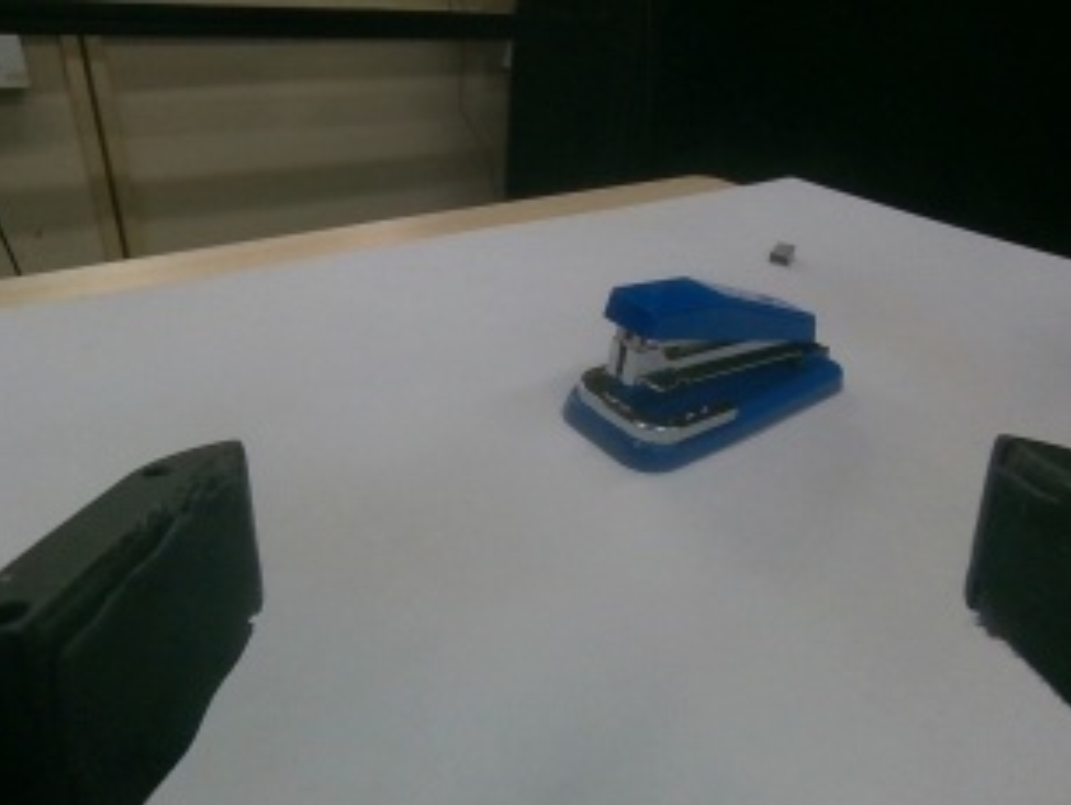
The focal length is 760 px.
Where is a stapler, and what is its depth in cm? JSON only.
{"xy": [719, 365], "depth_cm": 31.2}
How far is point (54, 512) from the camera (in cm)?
24.2
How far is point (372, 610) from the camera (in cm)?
21.8
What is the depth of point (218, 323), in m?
0.363
